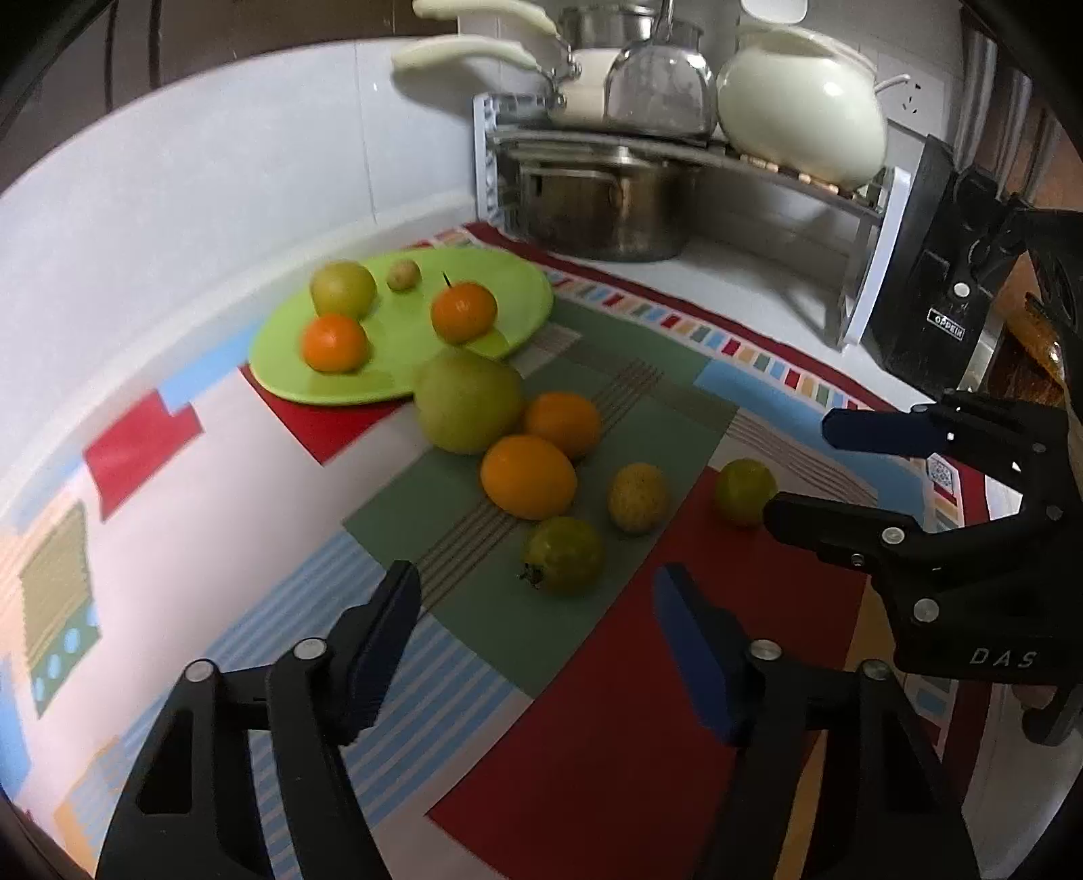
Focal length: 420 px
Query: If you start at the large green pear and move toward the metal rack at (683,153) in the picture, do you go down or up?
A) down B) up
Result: B) up
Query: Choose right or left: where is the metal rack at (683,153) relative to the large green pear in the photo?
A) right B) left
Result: A) right
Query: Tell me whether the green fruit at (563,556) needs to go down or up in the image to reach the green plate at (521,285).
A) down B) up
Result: B) up
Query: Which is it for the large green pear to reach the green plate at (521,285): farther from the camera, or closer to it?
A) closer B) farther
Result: B) farther
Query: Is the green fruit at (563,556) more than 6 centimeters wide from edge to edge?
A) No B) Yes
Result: A) No
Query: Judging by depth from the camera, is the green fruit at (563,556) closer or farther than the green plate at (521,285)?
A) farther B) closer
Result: B) closer
